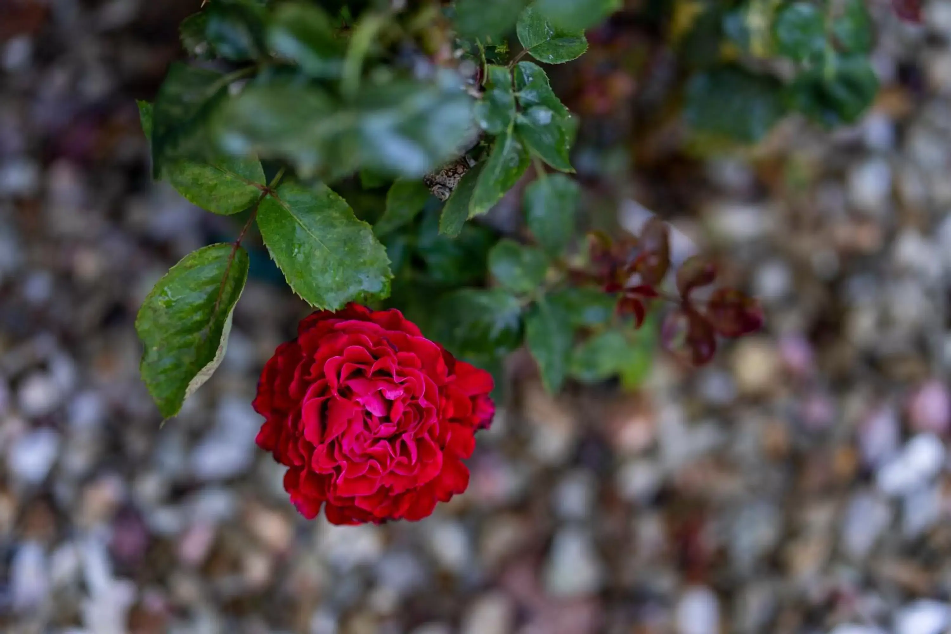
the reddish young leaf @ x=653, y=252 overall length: 2.2 cm
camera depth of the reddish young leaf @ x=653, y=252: 35.4 cm
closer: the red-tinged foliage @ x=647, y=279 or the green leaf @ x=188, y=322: The green leaf
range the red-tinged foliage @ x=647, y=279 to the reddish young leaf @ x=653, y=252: 0.9 cm
